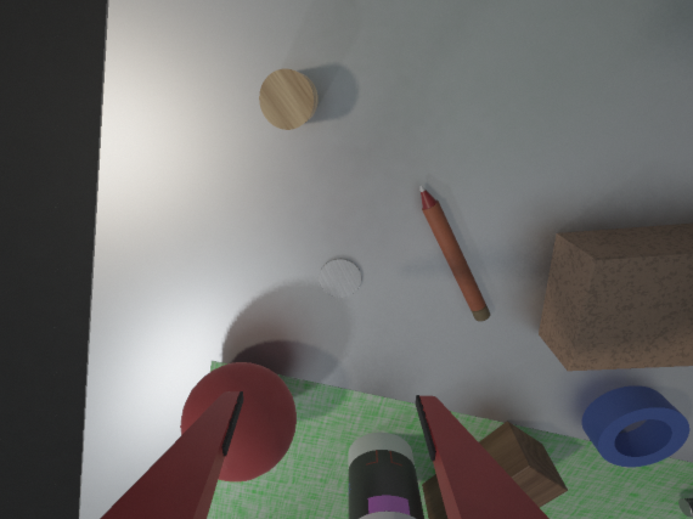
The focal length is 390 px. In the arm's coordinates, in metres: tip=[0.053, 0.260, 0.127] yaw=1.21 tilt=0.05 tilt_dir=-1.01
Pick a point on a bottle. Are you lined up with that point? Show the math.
Bottle: pixel (386, 512)
Where the gripper would land: (335, 280)
Offset right in the image ~ 0.032 m
Offset up in the image ~ -0.119 m
Image right, in the arm's axes = (cos(yaw), sin(yaw)) = (cos(1.21), sin(1.21)) = (0.353, 0.936)
Image up, in the arm's axes = (-sin(yaw), cos(yaw)) = (-0.936, 0.353)
Move = offset right * image right + offset up * image up = 0.032 * (0.353, 0.936) + (-0.119) * (-0.936, 0.353) = (0.123, -0.012) m
New position = tip + move = (0.053, 0.260) + (0.123, -0.012) = (0.176, 0.248) m
Length of the move = sqrt(0.123**2 + (-0.012)**2) = 0.124 m
Lined up (within 0.02 m)? 0.124 >= 0.02, so no
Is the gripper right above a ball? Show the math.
Ball: pixel (257, 417)
Where the gripper would land: (335, 280)
Offset right in the image ~ -0.039 m
Offset up in the image ~ -0.056 m
Image right, in the arm's axes = (cos(yaw), sin(yaw)) = (cos(1.21), sin(1.21)) = (0.353, 0.936)
Image up, in the arm's axes = (-sin(yaw), cos(yaw)) = (-0.936, 0.353)
Move = offset right * image right + offset up * image up = -0.039 * (0.353, 0.936) + (-0.056) * (-0.936, 0.353) = (0.039, -0.056) m
New position = tip + move = (0.053, 0.260) + (0.039, -0.056) = (0.092, 0.204) m
Length of the move = sqrt(0.039**2 + (-0.056)**2) = 0.068 m
Lined up (within 0.02 m)? 0.068 >= 0.02, so no
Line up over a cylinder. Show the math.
Cylinder: pixel (287, 99)
Where the gripper would land: (335, 280)
Offset right in the image ~ -0.021 m
Offset up in the image ~ 0.092 m
Image right, in the arm's axes = (cos(yaw), sin(yaw)) = (cos(1.21), sin(1.21)) = (0.353, 0.936)
Image up, in the arm's axes = (-sin(yaw), cos(yaw)) = (-0.936, 0.353)
Move = offset right * image right + offset up * image up = -0.021 * (0.353, 0.936) + 0.092 * (-0.936, 0.353) = (-0.094, 0.013) m
New position = tip + move = (0.053, 0.260) + (-0.094, 0.013) = (-0.041, 0.273) m
Length of the move = sqrt((-0.094)**2 + 0.013**2) = 0.095 m
Lined up to begin with (within 0.02 m)? 0.095 >= 0.02, so no
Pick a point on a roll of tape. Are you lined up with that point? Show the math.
Roll of tape: pixel (640, 439)
Where the gripper would land: (335, 280)
Offset right in the image ~ 0.200 m
Offset up in the image ~ -0.106 m
Image right, in the arm's axes = (cos(yaw), sin(yaw)) = (cos(1.21), sin(1.21)) = (0.353, 0.936)
Image up, in the arm's axes = (-sin(yaw), cos(yaw)) = (-0.936, 0.353)
Move = offset right * image right + offset up * image up = 0.200 * (0.353, 0.936) + (-0.106) * (-0.936, 0.353) = (0.170, 0.150) m
New position = tip + move = (0.053, 0.260) + (0.170, 0.150) = (0.223, 0.410) m
Length of the move = sqrt(0.170**2 + 0.150**2) = 0.227 m
Lined up (within 0.02 m)? 0.227 >= 0.02, so no
